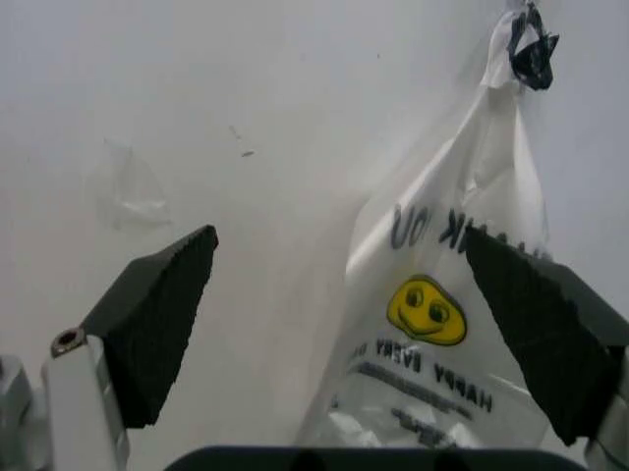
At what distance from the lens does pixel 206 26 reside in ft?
0.95

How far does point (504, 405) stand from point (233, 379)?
317 mm

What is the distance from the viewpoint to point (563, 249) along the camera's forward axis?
1.319 feet

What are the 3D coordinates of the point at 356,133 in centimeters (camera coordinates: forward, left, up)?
(33.1, -4.5, 8.1)

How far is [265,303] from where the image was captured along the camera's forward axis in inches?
14.54

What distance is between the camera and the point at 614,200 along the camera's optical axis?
0.39 m

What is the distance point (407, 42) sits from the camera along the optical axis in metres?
0.31

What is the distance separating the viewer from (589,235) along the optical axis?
1.313 ft

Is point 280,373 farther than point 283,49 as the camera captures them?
Yes

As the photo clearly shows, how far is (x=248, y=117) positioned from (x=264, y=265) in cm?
12.0

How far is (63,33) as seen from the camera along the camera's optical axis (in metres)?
0.28

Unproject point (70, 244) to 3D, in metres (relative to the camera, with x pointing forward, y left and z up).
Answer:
(0.329, 0.249, -0.005)

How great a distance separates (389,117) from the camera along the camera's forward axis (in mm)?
330

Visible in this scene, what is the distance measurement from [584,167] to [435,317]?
0.22 meters

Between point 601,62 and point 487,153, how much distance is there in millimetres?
146

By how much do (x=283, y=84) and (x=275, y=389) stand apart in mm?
267

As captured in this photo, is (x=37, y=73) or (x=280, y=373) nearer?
(x=37, y=73)

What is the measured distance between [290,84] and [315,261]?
14.3 cm

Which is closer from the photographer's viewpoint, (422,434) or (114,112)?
(114,112)

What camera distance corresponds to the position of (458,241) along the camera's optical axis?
1.190ft

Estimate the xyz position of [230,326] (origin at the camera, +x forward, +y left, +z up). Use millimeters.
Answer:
(372, 95, -77)
